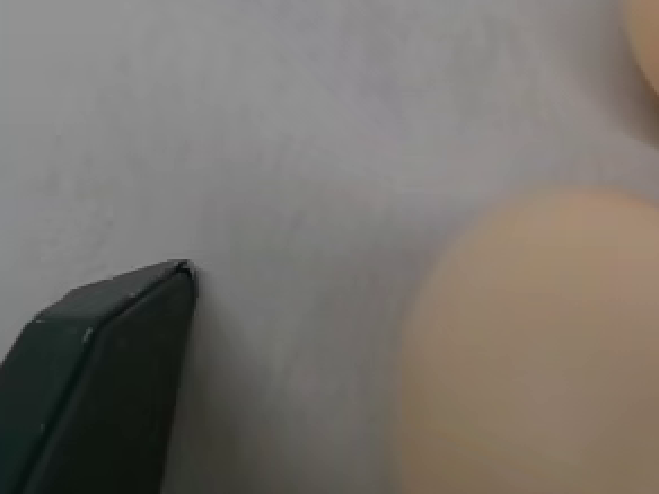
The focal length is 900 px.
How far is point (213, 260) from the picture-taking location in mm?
107

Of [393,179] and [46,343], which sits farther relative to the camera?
[393,179]

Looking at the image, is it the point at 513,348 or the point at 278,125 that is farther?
the point at 278,125

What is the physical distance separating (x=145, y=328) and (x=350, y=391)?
26 millimetres

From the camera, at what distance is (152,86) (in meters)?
0.117

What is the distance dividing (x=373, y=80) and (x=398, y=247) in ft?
0.080

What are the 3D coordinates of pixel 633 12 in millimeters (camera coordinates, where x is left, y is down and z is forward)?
(-38, -29, 108)

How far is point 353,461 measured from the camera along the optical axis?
96 millimetres

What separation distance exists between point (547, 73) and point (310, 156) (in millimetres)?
34

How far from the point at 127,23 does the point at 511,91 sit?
52 mm

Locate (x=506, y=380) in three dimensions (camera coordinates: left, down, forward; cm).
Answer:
(-1.5, 1.1, 7.2)

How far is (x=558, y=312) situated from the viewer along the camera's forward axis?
7.4 centimetres

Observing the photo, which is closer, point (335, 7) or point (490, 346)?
point (490, 346)

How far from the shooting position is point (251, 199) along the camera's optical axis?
11.1cm

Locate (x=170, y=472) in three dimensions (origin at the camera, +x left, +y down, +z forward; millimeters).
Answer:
(17, 24, 96)

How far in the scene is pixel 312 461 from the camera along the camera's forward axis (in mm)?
96

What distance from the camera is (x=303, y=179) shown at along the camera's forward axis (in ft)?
0.367

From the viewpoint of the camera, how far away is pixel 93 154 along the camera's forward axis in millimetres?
113

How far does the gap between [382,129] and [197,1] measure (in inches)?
1.24

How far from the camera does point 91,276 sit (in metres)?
0.105

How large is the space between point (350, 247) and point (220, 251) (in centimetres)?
1.6
